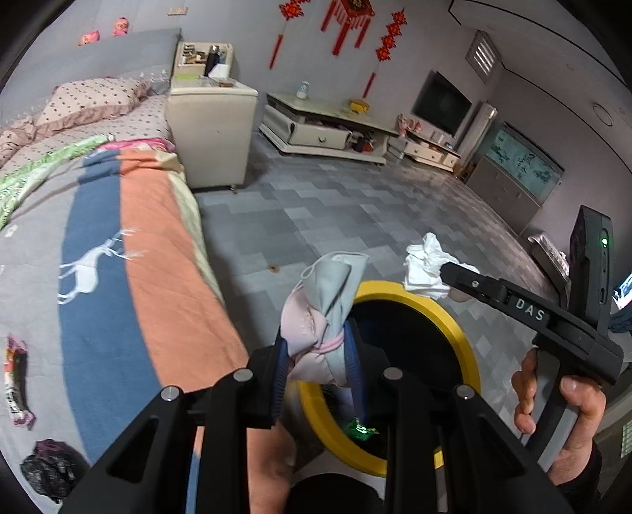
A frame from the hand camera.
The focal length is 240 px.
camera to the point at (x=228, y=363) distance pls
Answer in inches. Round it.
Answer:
Approximately 10 inches.
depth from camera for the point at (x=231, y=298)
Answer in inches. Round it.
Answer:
Approximately 34 inches.
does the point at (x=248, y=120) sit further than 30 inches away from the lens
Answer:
Yep.
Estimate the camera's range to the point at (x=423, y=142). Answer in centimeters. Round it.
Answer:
Approximately 315 centimeters.
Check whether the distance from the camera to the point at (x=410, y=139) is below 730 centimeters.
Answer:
Yep.
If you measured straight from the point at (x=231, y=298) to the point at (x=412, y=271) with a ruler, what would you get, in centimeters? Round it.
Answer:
Approximately 80 centimeters.
